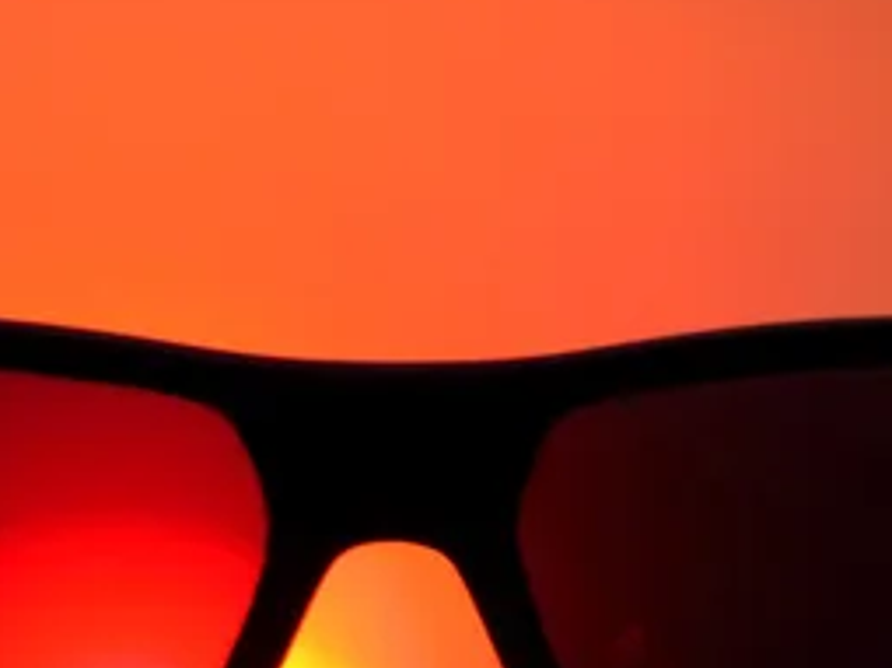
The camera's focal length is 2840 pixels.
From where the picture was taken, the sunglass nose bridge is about 19.8 centimetres away.
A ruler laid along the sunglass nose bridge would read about 1.9 centimetres.
